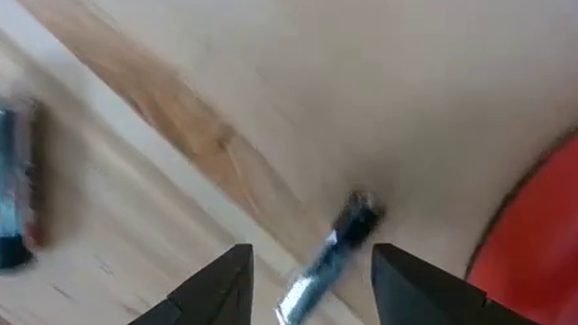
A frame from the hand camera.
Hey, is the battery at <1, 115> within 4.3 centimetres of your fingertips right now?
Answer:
No
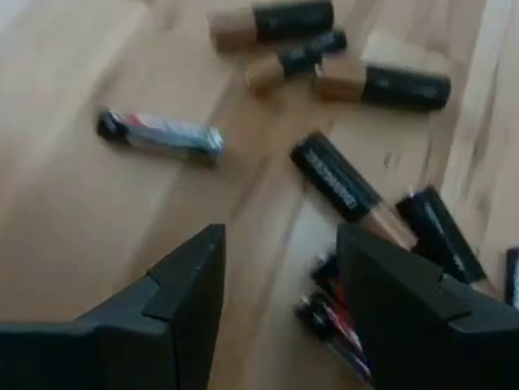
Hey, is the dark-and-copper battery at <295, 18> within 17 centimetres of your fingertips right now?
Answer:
Yes
